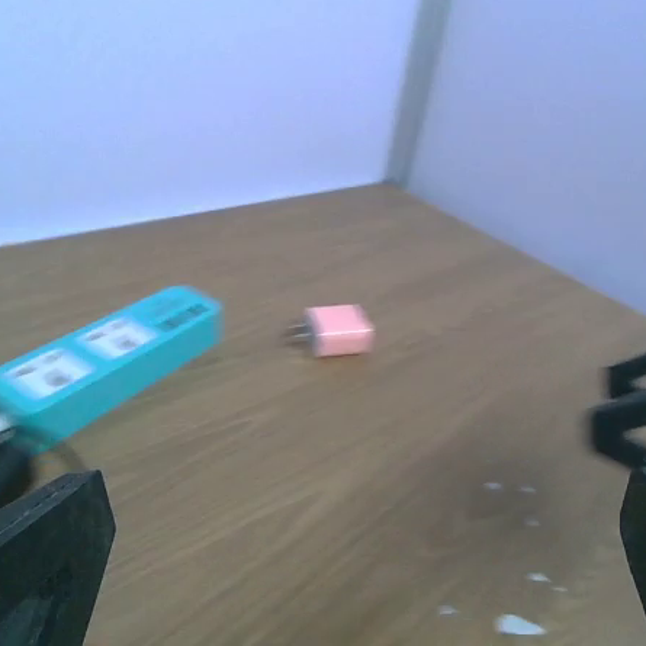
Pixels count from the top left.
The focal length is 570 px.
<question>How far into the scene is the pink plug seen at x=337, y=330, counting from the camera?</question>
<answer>Close to 43.9 cm.</answer>
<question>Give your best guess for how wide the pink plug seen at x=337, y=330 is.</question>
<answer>4.0 cm or so.</answer>
